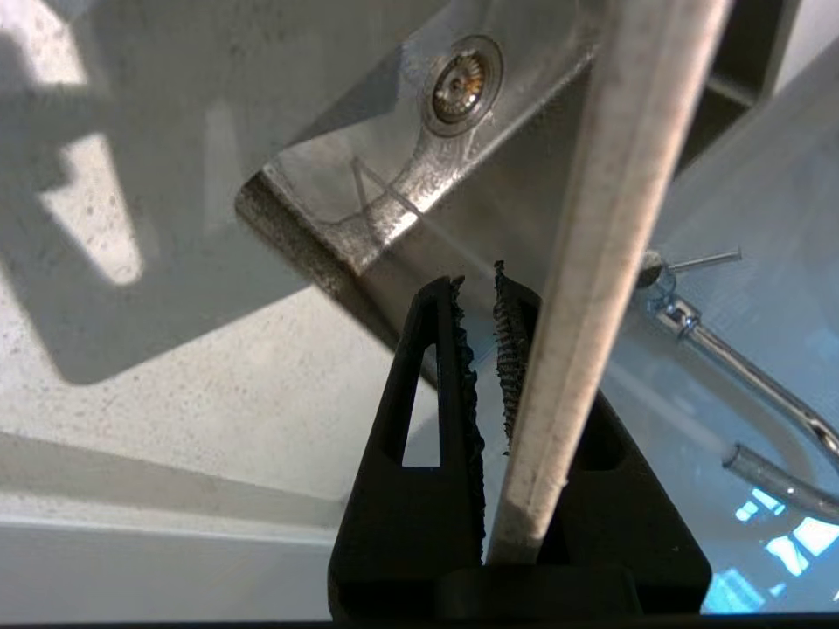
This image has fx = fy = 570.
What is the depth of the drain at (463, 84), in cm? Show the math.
Actual size ≈ 11.2 cm
Opposite edges: (442, 134), (484, 36)
Apparent size = sqrt((484 - 442)^2 + (134 - 36)^2) = 107 px
Distance from the camera = focal length * actual size / apparent size = 570 * 11.2 / 107 = 59.7 cm
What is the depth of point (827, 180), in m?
0.687
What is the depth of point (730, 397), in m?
0.625
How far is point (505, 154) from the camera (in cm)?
71.2
